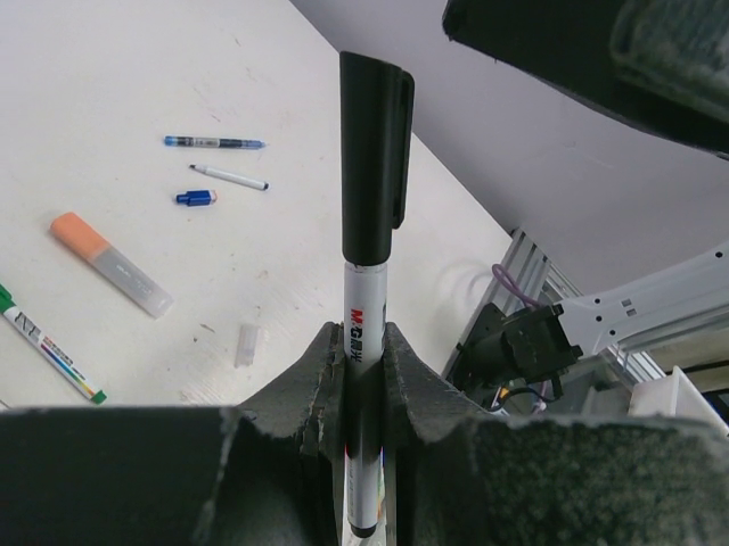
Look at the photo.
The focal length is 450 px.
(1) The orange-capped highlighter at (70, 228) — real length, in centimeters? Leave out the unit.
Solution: 11.9
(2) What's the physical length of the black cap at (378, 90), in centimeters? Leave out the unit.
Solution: 4.0
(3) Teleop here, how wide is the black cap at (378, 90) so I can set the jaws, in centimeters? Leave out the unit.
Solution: 1.3
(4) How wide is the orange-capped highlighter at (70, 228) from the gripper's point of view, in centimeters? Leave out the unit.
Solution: 2.3
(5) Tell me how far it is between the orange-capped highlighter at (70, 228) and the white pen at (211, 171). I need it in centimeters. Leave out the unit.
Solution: 15.9
